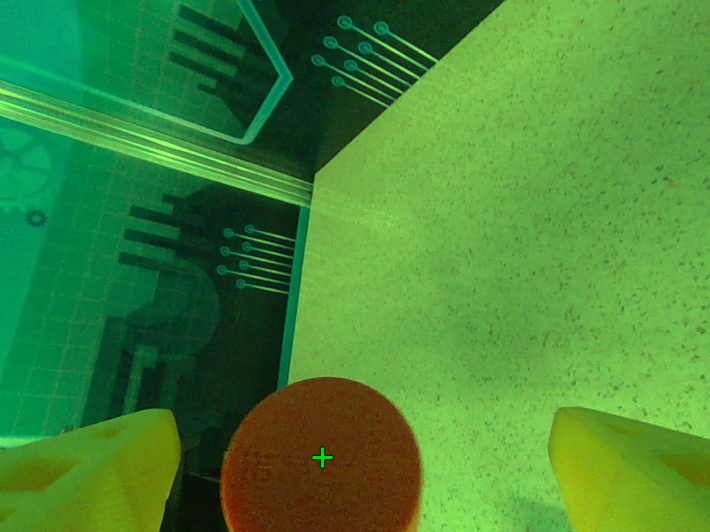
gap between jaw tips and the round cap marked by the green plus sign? Approx. 0.8 inches
